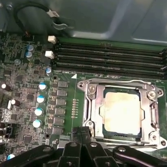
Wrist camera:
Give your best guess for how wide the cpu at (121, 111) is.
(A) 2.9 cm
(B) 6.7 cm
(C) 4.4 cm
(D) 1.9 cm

C

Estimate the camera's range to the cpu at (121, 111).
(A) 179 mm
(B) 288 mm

A

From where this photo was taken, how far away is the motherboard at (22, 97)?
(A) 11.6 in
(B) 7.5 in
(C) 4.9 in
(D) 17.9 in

B

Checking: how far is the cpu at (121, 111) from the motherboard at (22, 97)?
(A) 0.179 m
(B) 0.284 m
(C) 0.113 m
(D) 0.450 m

C

